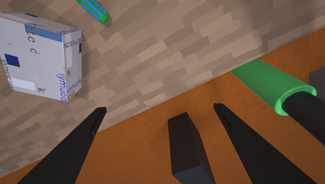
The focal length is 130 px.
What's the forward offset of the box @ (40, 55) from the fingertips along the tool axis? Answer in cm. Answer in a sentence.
Ignoring sideways offset, the box is ahead of the fingertips along the tool axis by 12.7 cm.
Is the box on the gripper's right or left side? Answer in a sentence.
Horizontally, the box is offset from the gripper to the left.
